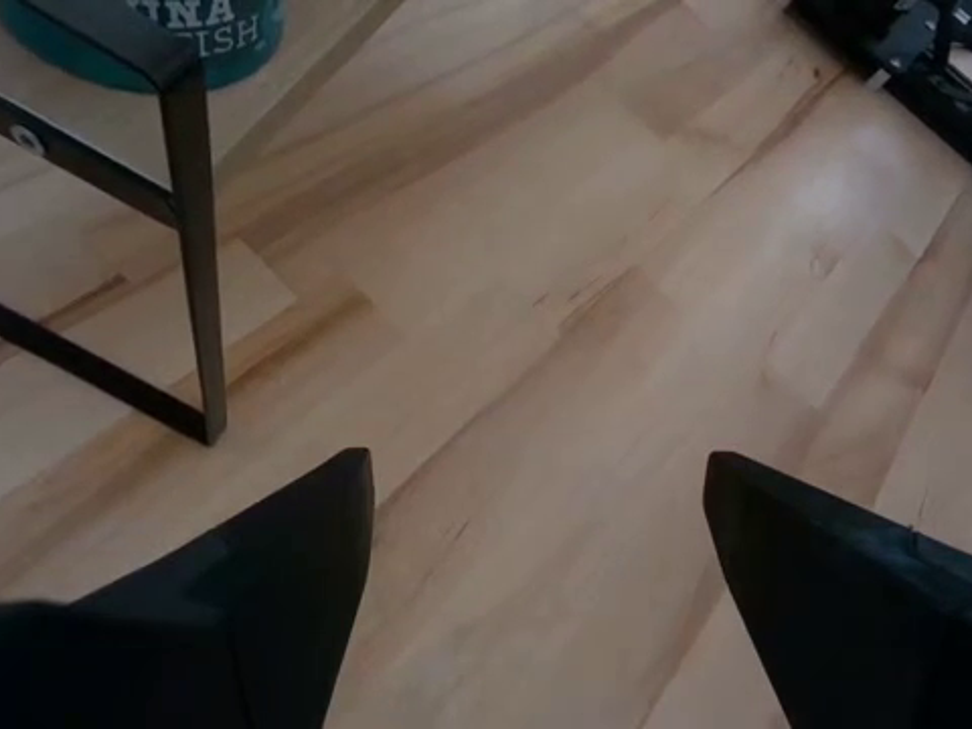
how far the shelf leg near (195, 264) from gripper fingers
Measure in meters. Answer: 0.103 m.
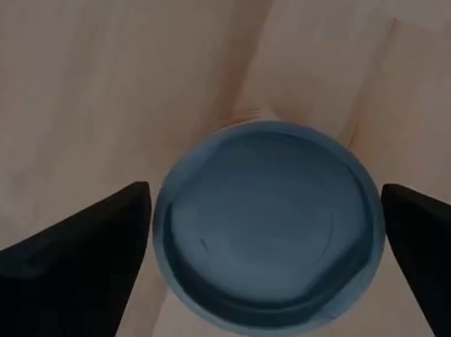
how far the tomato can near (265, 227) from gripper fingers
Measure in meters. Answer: 0.008 m.
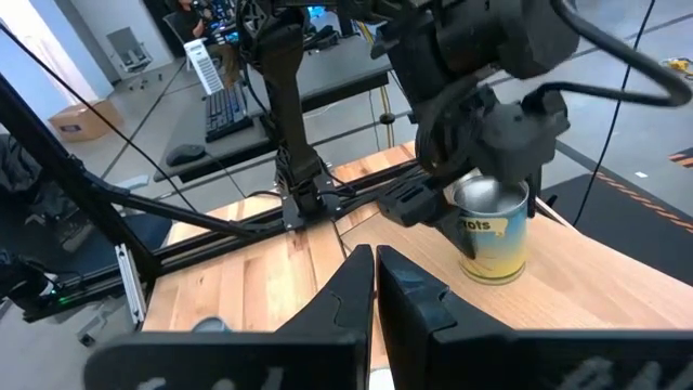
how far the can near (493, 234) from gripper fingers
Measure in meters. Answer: 0.248 m.
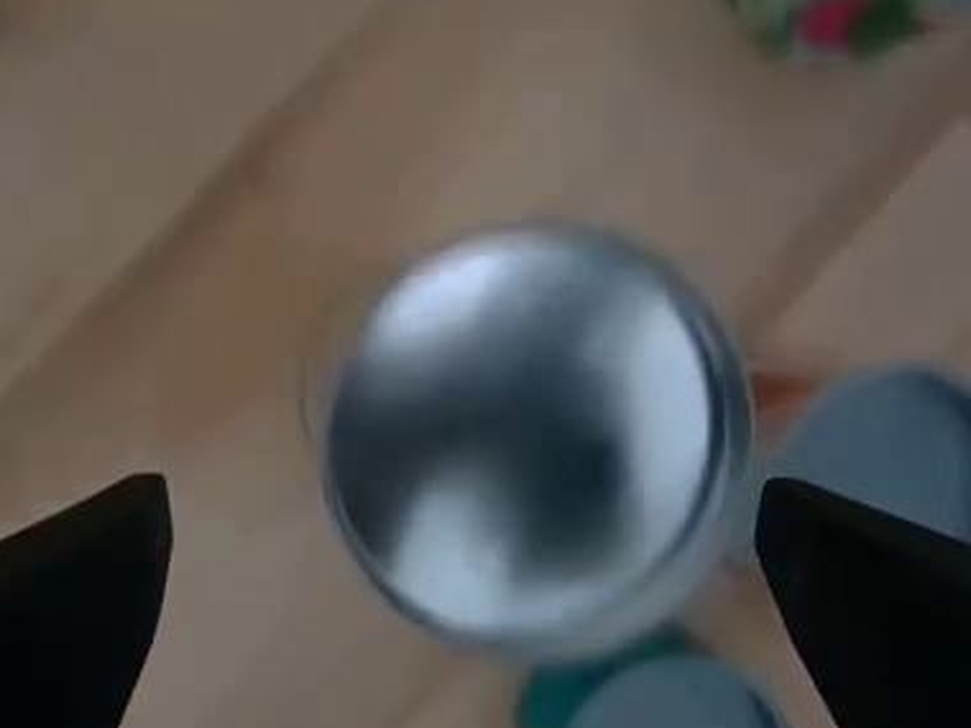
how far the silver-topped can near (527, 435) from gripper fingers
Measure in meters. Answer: 0.022 m.
